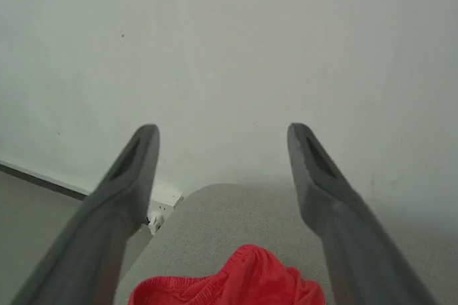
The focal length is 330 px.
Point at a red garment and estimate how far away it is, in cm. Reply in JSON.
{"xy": [237, 298], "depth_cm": 33.9}
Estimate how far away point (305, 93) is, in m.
0.576
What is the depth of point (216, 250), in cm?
46.1
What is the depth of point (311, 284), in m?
0.367
